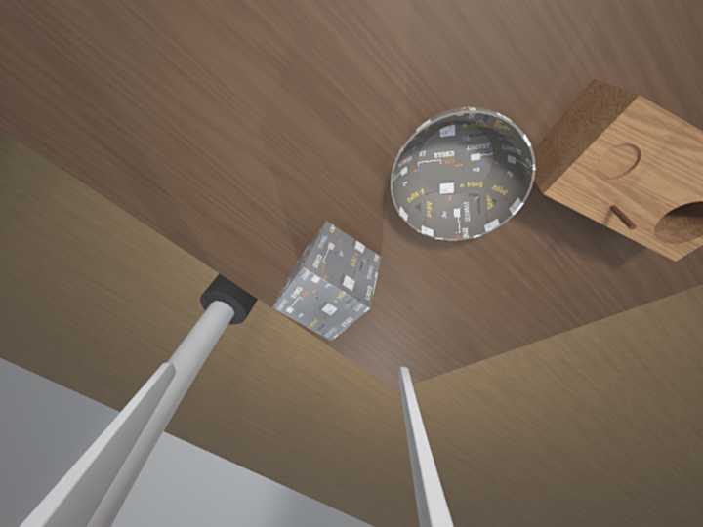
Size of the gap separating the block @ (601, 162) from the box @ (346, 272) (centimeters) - 20 cm
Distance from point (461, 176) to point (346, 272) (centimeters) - 17 cm
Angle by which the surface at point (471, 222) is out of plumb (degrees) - 15 degrees
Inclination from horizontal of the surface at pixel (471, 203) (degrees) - 54 degrees
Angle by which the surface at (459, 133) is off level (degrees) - 0 degrees
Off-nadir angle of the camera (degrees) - 41 degrees
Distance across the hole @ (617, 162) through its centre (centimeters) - 3 cm
